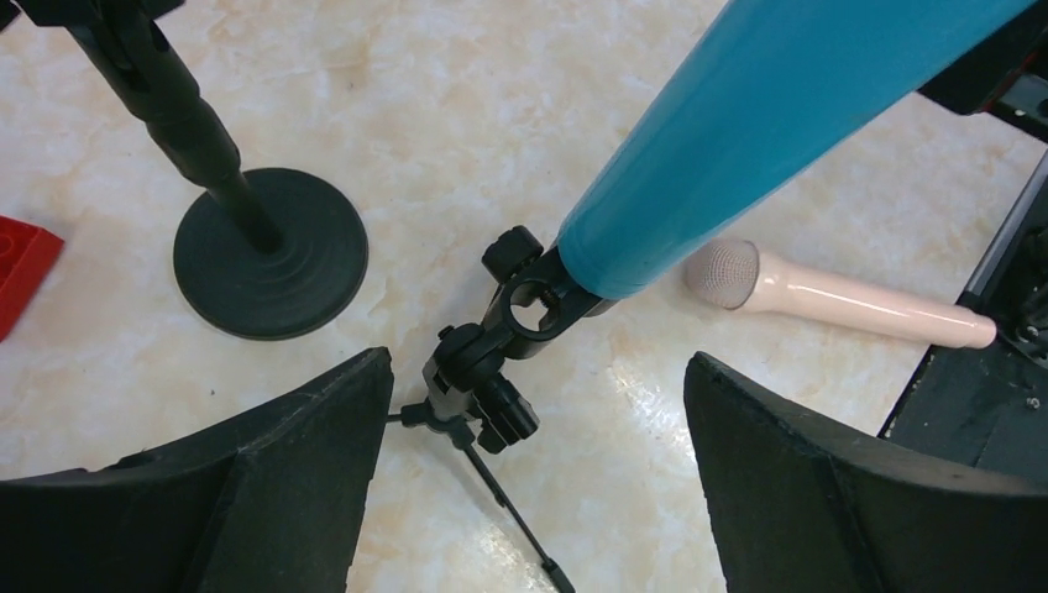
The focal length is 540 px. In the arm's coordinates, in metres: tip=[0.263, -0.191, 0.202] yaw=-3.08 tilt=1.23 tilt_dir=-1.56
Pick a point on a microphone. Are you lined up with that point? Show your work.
Microphone: pixel (740, 277)
Spot straight below the gripper: (529, 370)
Error right in the image ≈ 0.156 m
Error up in the image ≈ 0.096 m
Image right, in the arm's axes = (cos(yaw), sin(yaw)) = (cos(-3.08), sin(-3.08)) = (-0.998, -0.062)
Image up, in the arm's axes = (-sin(yaw), cos(yaw)) = (0.062, -0.998)
Move = error right × image right + error up × image up = 0.156 × (-0.998, -0.062) + 0.096 × (0.062, -0.998) = (-0.150, -0.105) m
New position = tip + move = (0.263, -0.191) + (-0.150, -0.105) = (0.113, -0.296) m
Length of the move = √((-0.150)² + (-0.105)²) = 0.183 m
Lined up (within 0.02 m)? 0.183 ≥ 0.02, so no
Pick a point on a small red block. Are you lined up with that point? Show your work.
Small red block: pixel (31, 247)
Spot straight below the gripper: (529, 370)
Error right in the image ≈ -0.251 m
Error up in the image ≈ 0.090 m
Image right, in the arm's axes = (cos(yaw), sin(yaw)) = (cos(-3.08), sin(-3.08)) = (-0.998, -0.062)
Image up, in the arm's axes = (-sin(yaw), cos(yaw)) = (0.062, -0.998)
Move = error right × image right + error up × image up = -0.251 × (-0.998, -0.062) + 0.090 × (0.062, -0.998) = (0.256, -0.074) m
New position = tip + move = (0.263, -0.191) + (0.256, -0.074) = (0.519, -0.265) m
Length of the move = √(0.256² + (-0.074)²) = 0.266 m
Lined up (within 0.02 m)? 0.266 ≥ 0.02, so no
